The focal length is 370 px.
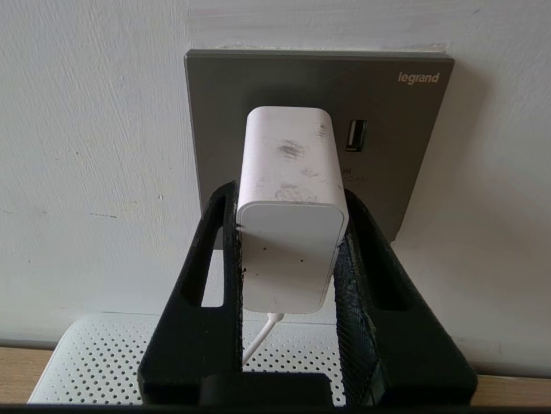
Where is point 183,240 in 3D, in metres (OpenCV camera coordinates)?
(-0.047, 0.017, 0.188)

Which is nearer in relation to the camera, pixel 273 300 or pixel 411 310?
pixel 411 310

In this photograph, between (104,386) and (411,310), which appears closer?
(411,310)

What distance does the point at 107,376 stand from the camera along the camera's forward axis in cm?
20.1

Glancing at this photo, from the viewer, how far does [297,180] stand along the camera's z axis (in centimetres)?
10.5

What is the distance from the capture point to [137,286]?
0.698 feet

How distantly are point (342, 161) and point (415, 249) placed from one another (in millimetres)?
69

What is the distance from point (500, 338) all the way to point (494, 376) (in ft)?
0.120

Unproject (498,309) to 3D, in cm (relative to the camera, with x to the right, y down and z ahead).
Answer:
(12.2, 5.6, 21.1)

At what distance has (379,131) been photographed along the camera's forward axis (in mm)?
138

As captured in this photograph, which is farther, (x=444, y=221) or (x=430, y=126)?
(x=444, y=221)

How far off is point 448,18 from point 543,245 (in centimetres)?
12.1

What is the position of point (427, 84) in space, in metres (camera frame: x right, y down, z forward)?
(0.050, -0.041, 0.127)

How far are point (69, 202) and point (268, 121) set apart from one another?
0.377ft

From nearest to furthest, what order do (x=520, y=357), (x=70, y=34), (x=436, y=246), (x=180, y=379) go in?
(x=180, y=379)
(x=70, y=34)
(x=436, y=246)
(x=520, y=357)

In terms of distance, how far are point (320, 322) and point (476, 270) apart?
9.2 cm

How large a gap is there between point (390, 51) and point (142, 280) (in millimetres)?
170

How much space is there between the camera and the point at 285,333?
228 millimetres

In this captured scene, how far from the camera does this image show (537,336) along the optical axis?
0.740 feet

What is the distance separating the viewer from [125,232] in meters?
0.187

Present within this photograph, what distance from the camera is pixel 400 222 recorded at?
16.6 cm

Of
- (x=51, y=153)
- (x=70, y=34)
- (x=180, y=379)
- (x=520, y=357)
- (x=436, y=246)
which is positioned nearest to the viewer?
(x=180, y=379)

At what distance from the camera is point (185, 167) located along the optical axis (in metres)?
0.161
